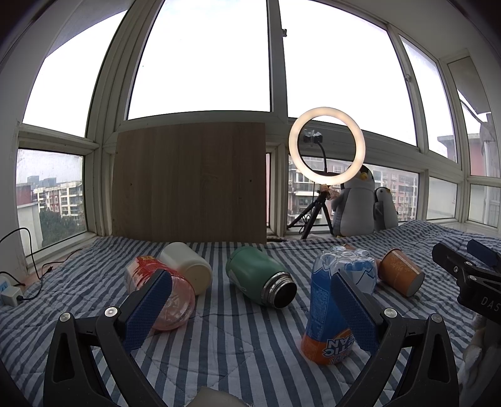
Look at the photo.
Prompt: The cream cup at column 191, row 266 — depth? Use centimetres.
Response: 28.3 cm

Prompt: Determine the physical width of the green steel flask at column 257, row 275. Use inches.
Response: 2.9 in

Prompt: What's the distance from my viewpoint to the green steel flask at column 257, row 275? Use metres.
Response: 0.271 m

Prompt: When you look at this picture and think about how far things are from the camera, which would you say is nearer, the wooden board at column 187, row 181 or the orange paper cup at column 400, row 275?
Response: the orange paper cup

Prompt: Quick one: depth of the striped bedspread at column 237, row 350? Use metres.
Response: 0.182 m

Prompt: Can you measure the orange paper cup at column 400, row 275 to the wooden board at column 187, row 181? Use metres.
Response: 0.603 m

